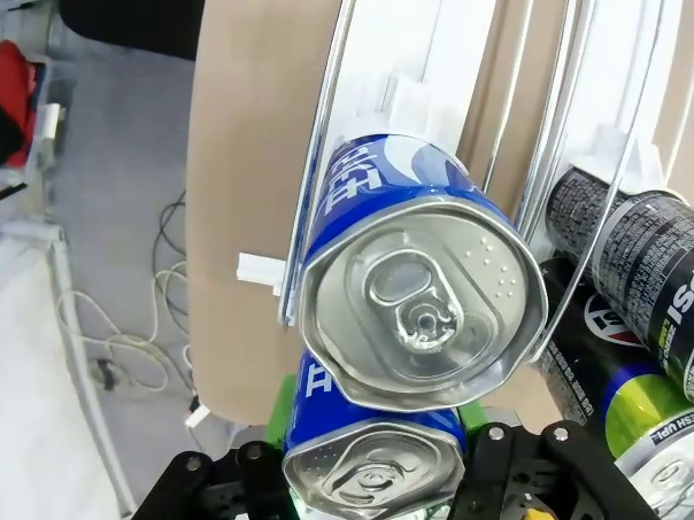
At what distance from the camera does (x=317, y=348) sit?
84 mm

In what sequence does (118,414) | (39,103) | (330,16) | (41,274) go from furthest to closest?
(118,414) > (41,274) > (39,103) > (330,16)

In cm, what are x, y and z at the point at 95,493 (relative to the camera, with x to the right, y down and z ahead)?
(-120.2, 110.7, 151.2)

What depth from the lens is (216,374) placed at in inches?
10.86

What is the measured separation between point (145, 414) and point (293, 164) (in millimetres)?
1703

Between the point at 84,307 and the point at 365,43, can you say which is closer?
the point at 365,43

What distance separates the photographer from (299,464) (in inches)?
3.76

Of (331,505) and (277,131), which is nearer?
(331,505)

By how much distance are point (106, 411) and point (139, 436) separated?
7.42 inches

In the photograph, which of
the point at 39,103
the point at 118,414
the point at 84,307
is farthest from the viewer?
the point at 118,414

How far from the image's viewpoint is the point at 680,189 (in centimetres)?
21.1

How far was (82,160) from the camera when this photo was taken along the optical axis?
111.3 cm

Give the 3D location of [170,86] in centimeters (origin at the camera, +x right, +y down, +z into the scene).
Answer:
(-49.6, -48.5, 103.2)

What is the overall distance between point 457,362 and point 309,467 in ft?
0.153

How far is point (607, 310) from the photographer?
163 mm

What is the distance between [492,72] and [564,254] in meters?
0.104

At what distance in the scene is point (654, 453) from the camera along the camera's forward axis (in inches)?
4.09

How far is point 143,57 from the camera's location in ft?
3.260

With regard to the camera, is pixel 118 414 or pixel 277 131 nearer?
pixel 277 131

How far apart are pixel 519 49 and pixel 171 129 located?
1.108 metres

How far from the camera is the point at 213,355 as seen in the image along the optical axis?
10.55 inches

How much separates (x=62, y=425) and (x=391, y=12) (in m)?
1.810

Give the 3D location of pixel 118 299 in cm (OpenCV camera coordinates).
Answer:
(-79.5, 13.5, 130.4)
